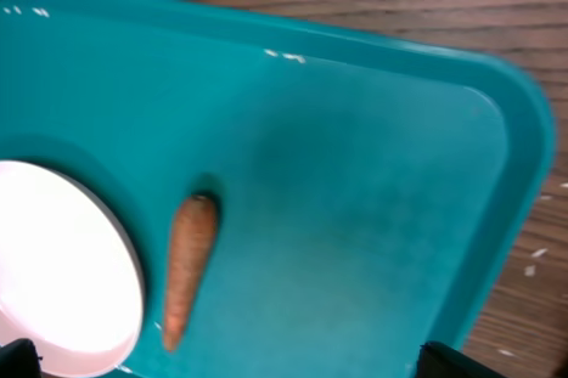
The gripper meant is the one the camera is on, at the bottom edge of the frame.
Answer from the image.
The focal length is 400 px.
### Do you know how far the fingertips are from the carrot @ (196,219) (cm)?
15.6

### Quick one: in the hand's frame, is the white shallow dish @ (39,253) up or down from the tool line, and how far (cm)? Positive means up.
-9.0

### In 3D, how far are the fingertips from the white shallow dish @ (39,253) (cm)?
27.4

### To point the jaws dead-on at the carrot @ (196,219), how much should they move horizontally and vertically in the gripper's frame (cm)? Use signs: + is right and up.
-1.9, -3.2

